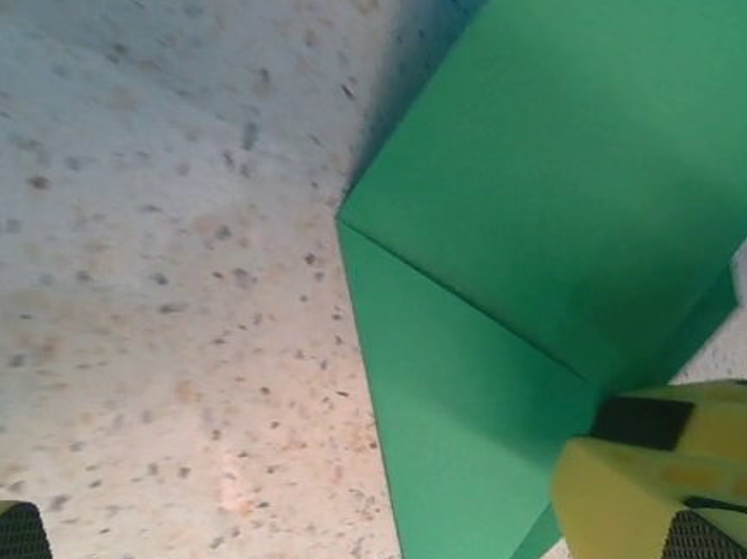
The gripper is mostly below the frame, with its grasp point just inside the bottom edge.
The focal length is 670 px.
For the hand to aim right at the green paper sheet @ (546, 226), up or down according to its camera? up
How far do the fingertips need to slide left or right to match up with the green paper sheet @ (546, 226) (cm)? right: 4.4
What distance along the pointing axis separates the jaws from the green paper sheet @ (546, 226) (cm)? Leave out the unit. 8.0
